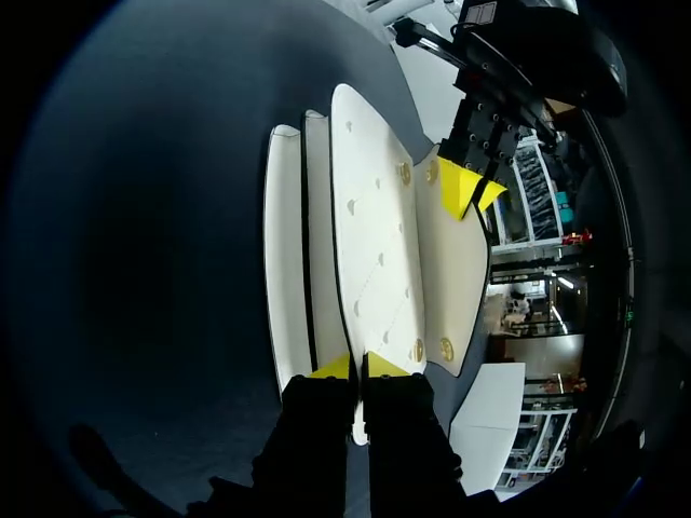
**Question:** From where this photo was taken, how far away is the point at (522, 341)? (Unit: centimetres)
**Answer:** 283.5 centimetres

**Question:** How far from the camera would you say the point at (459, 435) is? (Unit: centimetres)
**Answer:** 34.3 centimetres

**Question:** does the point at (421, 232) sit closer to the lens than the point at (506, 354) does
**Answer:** Yes

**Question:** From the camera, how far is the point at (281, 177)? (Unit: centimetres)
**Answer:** 14.0 centimetres

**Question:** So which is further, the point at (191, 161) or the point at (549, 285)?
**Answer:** The point at (549, 285)

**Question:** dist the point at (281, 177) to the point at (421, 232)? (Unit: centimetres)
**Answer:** 11.8 centimetres

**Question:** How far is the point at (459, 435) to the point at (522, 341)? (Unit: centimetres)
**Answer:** 360.0 centimetres

